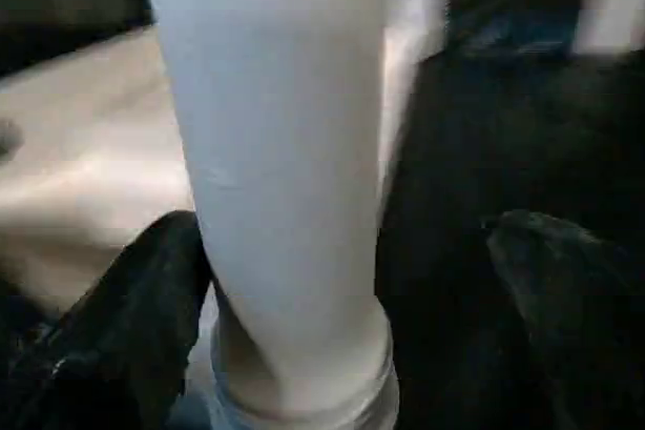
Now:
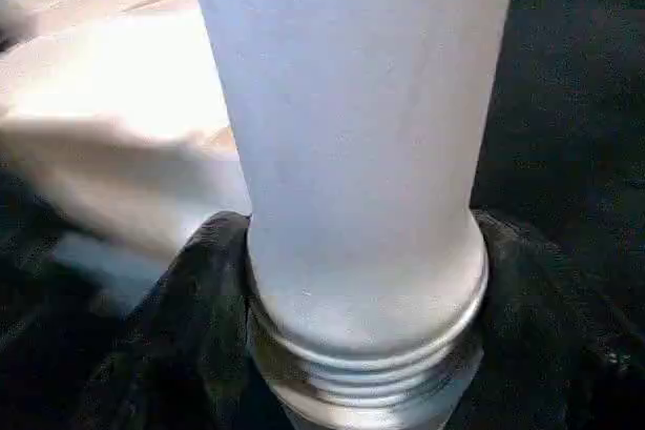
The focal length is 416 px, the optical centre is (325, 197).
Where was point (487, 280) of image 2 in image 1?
[390, 354]
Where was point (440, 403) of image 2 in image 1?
out of view
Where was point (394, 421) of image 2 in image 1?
out of view
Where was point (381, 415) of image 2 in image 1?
out of view
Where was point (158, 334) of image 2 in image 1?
on the gripper
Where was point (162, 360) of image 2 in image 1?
on the gripper
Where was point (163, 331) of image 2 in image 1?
on the gripper
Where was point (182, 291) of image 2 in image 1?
on the gripper
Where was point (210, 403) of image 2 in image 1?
on the gripper
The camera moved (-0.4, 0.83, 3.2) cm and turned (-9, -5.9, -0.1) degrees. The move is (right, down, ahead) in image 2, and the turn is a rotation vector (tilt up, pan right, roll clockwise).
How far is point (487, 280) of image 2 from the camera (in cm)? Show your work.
In image 1: (390, 354)
Lens distortion: small
With the camera's turn undone = (390, 354) rotated by (9, 5.9, 0.1) degrees = (431, 286)
Parallax in x = 431 - 487 = -56 px
Pixels from centre = 431 - 325 = 106 px
Depth = (focal length * move right - pixels from centre * move ahead) / parallax = (416 * (-0.4) - 106 * 3.2) / (-56) = (-166.4 - 339.2) / (-56) = -505.6 / (-56) = 9.0 cm
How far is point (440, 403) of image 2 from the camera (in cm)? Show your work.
In image 1: out of view, so can't triangulate
Depth by eye: about 9.2 cm
